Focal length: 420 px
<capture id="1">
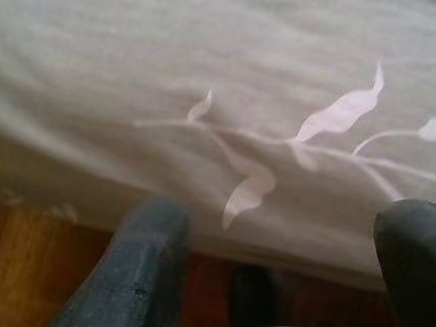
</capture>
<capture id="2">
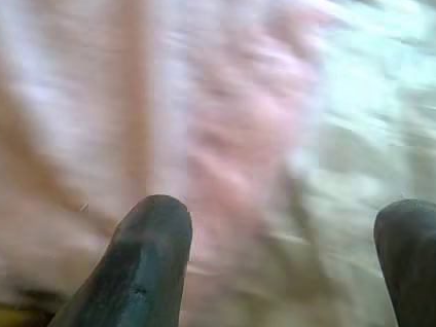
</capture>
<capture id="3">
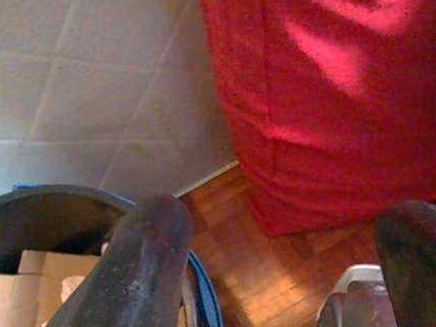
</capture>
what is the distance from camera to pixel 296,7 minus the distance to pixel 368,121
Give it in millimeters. -127
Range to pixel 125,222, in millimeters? 83
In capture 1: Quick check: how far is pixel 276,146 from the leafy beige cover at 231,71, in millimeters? 52
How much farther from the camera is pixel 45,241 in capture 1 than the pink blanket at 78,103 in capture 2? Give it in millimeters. 556
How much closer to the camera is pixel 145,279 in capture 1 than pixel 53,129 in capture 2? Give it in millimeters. 177
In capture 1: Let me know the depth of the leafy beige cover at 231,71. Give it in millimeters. 254
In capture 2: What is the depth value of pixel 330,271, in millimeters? 263
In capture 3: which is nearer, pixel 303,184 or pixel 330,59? pixel 330,59
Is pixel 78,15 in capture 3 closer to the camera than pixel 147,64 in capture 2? no
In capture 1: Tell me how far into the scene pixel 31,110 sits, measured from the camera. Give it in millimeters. 267
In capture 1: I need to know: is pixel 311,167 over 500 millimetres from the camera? no
